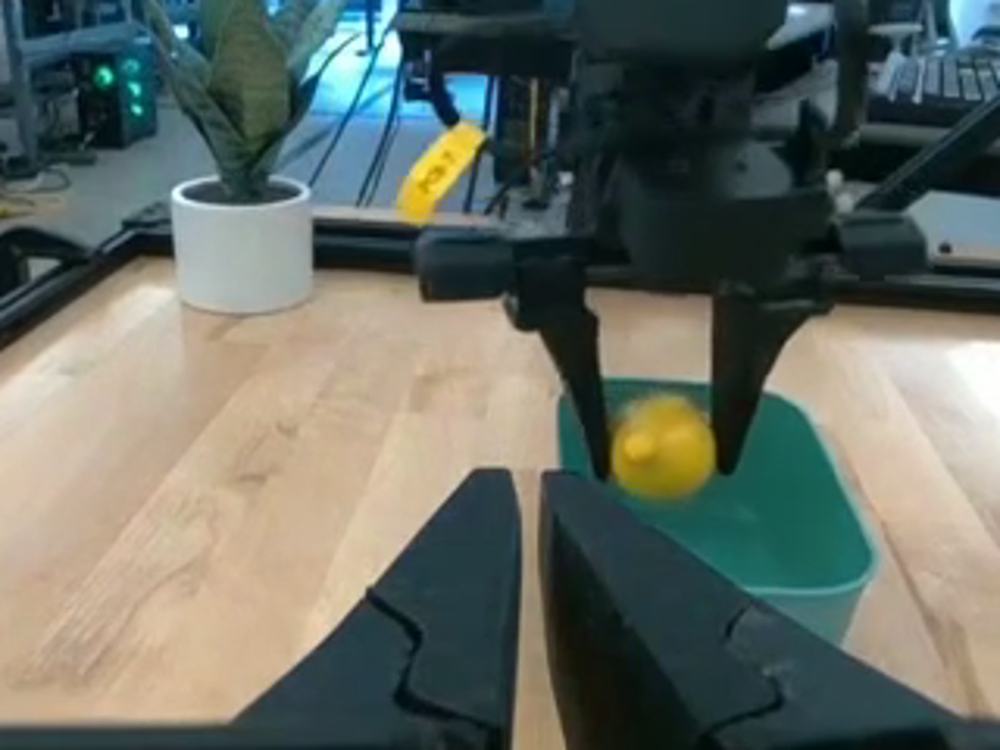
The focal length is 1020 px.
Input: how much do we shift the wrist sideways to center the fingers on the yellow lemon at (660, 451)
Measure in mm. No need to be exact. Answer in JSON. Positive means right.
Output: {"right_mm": 70}
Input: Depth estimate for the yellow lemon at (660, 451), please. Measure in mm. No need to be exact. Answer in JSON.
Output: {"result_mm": 375}
